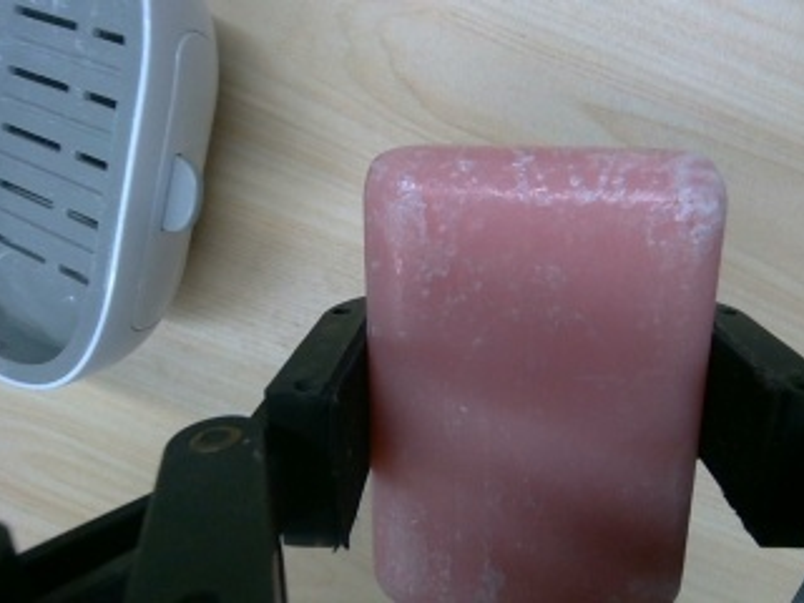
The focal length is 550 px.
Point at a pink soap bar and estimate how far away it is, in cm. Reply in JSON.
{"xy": [543, 247], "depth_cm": 7.3}
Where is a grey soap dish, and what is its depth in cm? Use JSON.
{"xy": [84, 74], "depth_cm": 14.7}
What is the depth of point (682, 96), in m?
0.176
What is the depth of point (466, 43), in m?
0.176
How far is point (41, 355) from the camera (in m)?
0.157
